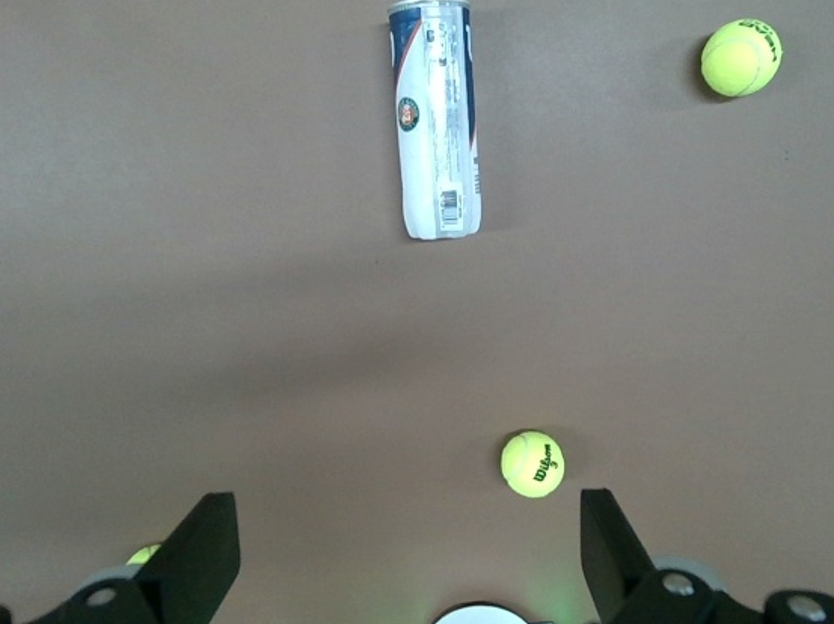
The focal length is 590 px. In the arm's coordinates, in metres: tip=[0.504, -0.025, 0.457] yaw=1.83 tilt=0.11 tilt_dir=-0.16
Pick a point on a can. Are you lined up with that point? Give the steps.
Can: pixel (430, 24)
Going straight down, the gripper lands at: (452, 251)
Error right in the picture ≈ -0.015 m
Error up in the picture ≈ 0.209 m
Picture right, in the arm's axes = (cos(yaw), sin(yaw)) = (cos(1.83), sin(1.83)) = (-0.256, 0.967)
Picture up, in the arm's axes = (-sin(yaw), cos(yaw)) = (-0.967, -0.256)
Move = error right · picture right + error up · picture up = -0.015 · (-0.256, 0.967) + 0.209 · (-0.967, -0.256) = (-0.198, -0.068) m
New position = tip + move = (0.504, -0.025) + (-0.198, -0.068) = (0.306, -0.093) m
Distance to move = √((-0.198)² + (-0.068)²) = 0.209 m
Lined up (within 0.02 m)? 0.209 ≥ 0.02, so no
